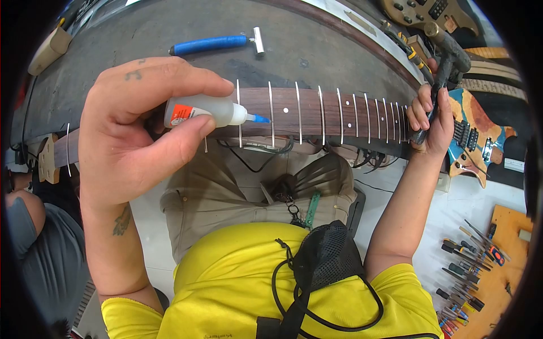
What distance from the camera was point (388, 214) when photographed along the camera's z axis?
287 mm

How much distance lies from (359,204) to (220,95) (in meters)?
0.990

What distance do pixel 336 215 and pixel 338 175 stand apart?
12.4 cm

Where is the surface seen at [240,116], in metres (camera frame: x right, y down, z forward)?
(-0.024, -0.048, 0.128)

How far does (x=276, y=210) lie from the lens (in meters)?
0.444

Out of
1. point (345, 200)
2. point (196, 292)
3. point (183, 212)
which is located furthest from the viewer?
point (345, 200)

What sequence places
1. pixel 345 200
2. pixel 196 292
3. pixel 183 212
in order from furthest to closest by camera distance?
1. pixel 345 200
2. pixel 183 212
3. pixel 196 292

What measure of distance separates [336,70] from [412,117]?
13.9 cm

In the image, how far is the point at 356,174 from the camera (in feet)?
2.839

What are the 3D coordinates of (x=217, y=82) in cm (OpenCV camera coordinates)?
(-3.4, -6.0, 9.2)

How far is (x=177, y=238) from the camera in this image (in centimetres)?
34.8

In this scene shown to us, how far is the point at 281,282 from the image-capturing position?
0.216 metres

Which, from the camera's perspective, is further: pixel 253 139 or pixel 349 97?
pixel 253 139

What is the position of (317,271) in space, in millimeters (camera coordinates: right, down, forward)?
(57, 118, 191)

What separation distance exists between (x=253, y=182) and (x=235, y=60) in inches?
32.93

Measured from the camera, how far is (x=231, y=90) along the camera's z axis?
105 mm

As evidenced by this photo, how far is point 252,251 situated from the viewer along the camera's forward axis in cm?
27.2

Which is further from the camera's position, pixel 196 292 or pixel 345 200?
pixel 345 200

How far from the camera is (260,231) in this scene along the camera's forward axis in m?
0.320

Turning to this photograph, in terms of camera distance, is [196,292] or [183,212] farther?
[183,212]

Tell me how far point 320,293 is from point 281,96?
9.35 inches

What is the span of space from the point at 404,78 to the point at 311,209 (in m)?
0.409

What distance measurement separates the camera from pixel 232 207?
0.400m
